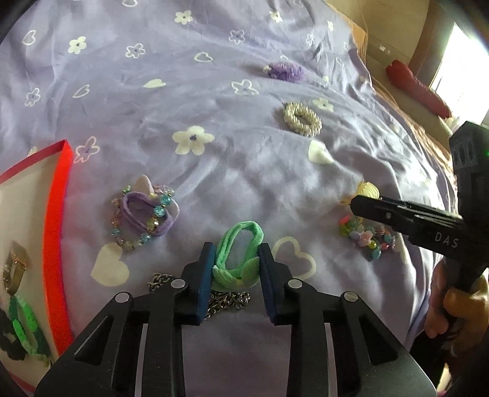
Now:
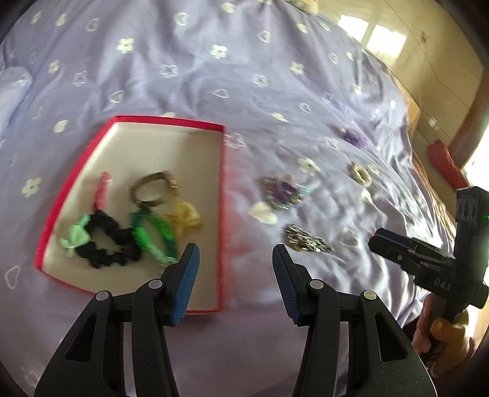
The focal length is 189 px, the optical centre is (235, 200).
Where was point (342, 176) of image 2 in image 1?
[264, 131]
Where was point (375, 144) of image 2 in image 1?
[320, 75]
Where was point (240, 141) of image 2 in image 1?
[94, 147]
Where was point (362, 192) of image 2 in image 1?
[309, 147]
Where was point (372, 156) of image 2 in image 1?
[318, 88]
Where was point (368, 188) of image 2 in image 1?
[320, 136]
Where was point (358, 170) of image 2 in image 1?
[296, 113]
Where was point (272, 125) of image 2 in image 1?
[140, 100]
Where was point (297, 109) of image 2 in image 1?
[189, 62]
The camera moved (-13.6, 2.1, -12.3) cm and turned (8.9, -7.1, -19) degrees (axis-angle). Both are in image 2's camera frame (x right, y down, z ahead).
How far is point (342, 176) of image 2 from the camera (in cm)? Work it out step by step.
Match in image 1: (264, 131)
Lens distortion: too large to triangulate
Depth ≈ 33.1 cm
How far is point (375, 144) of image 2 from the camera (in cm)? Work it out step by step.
Match in image 1: (320, 75)
Lens distortion: too large to triangulate
Depth ≈ 56.2 cm
